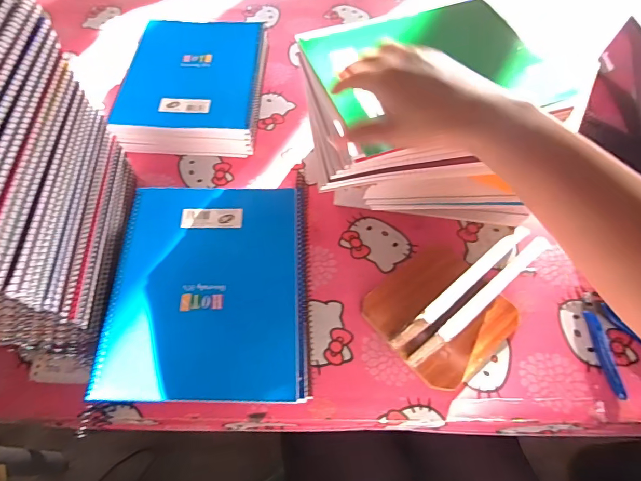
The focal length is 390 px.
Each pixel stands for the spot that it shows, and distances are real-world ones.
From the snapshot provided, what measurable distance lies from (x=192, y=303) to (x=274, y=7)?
0.660 metres

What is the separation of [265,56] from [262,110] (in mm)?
112

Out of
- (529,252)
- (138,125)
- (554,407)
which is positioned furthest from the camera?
(138,125)

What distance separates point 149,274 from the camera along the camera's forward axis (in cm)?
41.6

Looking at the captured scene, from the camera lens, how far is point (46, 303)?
0.325 m

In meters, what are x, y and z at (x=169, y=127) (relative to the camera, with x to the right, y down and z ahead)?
(-0.212, -0.159, 0.529)

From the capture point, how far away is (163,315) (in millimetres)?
394

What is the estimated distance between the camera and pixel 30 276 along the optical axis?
0.303 m

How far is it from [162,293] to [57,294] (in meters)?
0.100

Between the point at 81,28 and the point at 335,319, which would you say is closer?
the point at 335,319

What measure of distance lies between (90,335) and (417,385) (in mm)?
361

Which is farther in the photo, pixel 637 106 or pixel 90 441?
pixel 90 441

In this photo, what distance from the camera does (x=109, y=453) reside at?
1068 mm

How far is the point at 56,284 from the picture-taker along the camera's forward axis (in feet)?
1.114

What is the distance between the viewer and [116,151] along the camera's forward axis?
1.599 ft

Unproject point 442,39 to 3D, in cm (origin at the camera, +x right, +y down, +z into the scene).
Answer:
(14.1, -23.4, 47.3)

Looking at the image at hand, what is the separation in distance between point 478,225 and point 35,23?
1.802ft

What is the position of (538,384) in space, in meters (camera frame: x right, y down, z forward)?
(0.238, 0.158, 0.458)

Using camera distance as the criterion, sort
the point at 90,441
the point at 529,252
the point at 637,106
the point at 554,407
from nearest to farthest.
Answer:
the point at 529,252 → the point at 554,407 → the point at 637,106 → the point at 90,441

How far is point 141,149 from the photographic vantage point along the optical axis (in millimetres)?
544

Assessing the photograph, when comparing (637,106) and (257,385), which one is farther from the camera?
(637,106)

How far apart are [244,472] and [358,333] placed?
78.4cm

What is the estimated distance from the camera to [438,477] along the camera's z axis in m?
0.530
